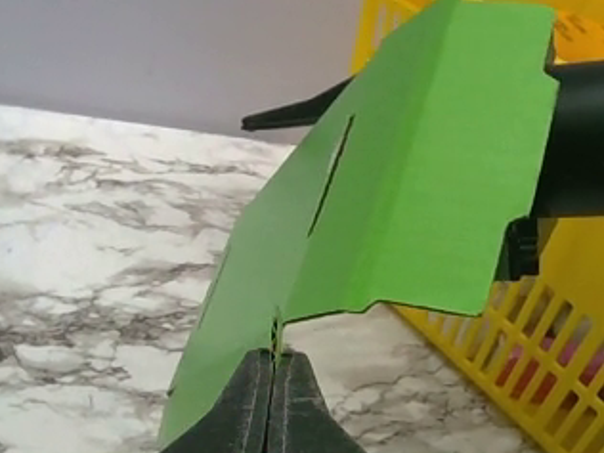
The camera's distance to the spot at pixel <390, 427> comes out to 48 centimeters.
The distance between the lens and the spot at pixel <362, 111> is 19 centimeters.
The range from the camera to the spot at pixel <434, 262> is 17 centimeters.
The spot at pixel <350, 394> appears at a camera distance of 50 centimeters.
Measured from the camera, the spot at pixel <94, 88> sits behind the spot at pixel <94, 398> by 30 centimeters.
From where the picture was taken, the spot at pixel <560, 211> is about 26 centimeters away.
